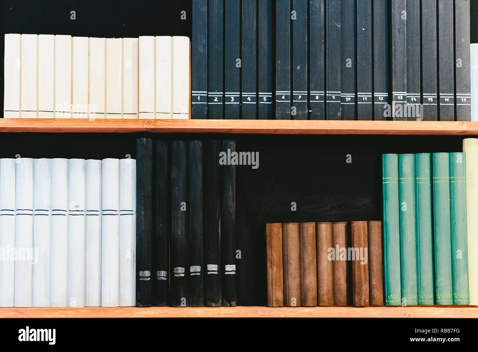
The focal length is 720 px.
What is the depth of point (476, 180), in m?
1.20
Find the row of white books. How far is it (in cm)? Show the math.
Position in the image: (95, 77)
Edges: (5, 75), (189, 77)
Apparent span = √((189 − 5)² + (77 − 75)²) = 184 px
Real span ≈ 29.9 cm
Distance = focal length × real span ÷ apparent span = 720 × 29.9 ÷ 184 = 117.0 cm
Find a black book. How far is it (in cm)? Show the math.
Position in the image: (143, 221)
Edges: (143, 138), (143, 306)
Apparent span = 306 − 138 = 168 px
Real span ≈ 27.0 cm
Distance = focal length × real span ÷ apparent span = 720 × 27.0 ÷ 168 = 115.7 cm
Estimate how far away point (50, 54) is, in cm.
117.2
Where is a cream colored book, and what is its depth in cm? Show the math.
Position in the image: (12, 76)
Edges: (11, 117), (13, 34)
Apparent span = √((13 − 11)² + (117 − 34)²) = 83 px
Real span ≈ 13.4 cm
Distance = focal length × real span ÷ apparent span = 720 × 13.4 ÷ 83 = 116.2 cm
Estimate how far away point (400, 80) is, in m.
1.19
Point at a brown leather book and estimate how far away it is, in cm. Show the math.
Position in the image: (374, 263)
Edges: (374, 221), (377, 305)
Apparent span = √((377 − 374)² + (305 − 221)²) = 84 px
Real span ≈ 13.8 cm
Distance = focal length × real span ÷ apparent span = 720 × 13.8 ÷ 84 = 118.3 cm
